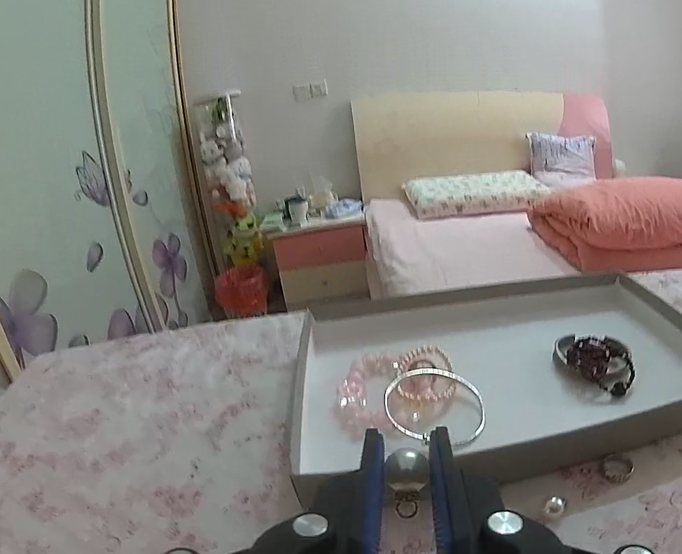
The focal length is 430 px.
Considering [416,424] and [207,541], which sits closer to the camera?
[207,541]

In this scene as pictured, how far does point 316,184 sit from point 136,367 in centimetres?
188.8

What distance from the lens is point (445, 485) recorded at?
0.273 feet

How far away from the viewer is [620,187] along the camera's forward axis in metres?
1.203

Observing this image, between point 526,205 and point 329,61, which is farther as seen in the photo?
point 329,61

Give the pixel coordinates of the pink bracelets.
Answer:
(353, 391)

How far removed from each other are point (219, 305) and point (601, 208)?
185.6 cm

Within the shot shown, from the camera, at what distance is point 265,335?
0.440 meters

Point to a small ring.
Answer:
[617,467]

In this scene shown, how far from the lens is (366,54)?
2.048 m

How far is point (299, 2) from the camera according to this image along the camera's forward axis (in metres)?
1.941

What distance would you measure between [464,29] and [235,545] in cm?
243.5

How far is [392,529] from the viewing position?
200 millimetres

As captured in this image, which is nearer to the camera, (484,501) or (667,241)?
(484,501)

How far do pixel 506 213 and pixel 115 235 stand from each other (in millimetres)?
1600

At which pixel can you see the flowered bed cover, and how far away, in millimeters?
(80, 441), 309 millimeters

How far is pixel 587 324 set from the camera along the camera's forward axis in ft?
1.164

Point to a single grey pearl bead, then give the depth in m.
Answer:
(405, 471), 0.110 m

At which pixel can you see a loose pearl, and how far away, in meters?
(554, 506), 0.184 meters

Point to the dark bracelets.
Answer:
[598,364]

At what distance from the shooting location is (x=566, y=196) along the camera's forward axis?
4.212 ft

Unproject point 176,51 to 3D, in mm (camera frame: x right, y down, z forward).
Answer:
(-907, -1216, 1959)

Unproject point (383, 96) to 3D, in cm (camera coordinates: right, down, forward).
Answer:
(18.9, -93.7, 208.1)
